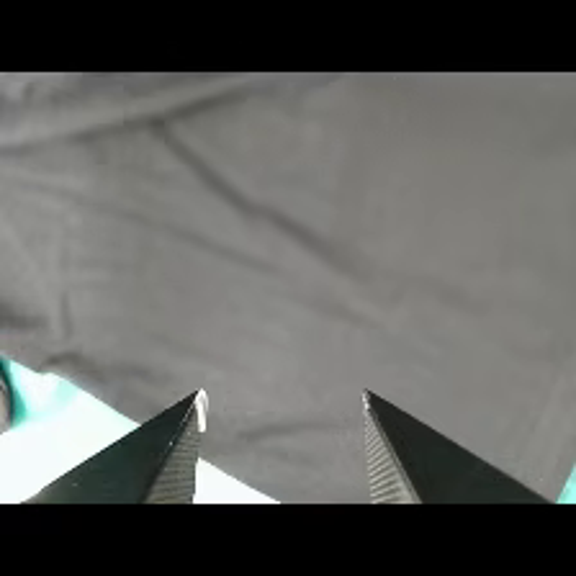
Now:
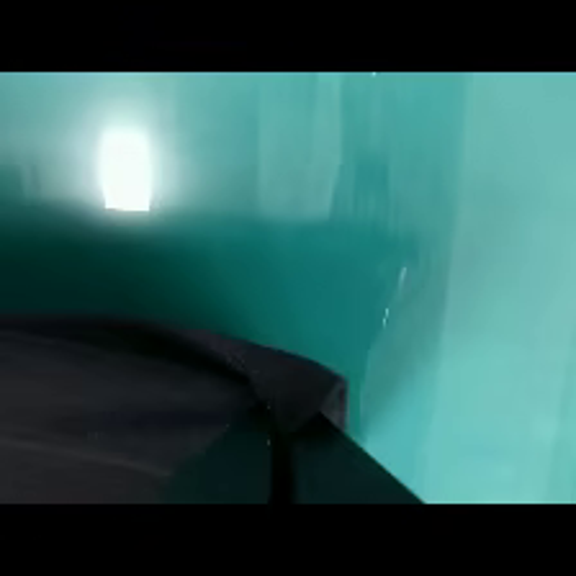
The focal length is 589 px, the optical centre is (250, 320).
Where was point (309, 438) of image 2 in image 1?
on the gripper
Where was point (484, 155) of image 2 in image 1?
out of view
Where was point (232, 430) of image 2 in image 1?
on the gripper
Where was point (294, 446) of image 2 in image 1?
on the gripper
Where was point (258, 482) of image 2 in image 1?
on the gripper
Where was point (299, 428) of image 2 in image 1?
on the gripper
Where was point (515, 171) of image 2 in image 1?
out of view
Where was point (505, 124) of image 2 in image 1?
out of view
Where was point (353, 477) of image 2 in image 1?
on the gripper
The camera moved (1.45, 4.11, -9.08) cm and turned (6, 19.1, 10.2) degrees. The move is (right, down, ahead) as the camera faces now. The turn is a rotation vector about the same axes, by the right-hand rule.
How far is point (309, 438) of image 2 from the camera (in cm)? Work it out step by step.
In image 1: it moves with the camera, so can't triangulate
Depth ~ 13.0 cm
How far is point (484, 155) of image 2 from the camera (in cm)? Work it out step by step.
In image 1: out of view, so can't triangulate
Depth ~ 24.4 cm
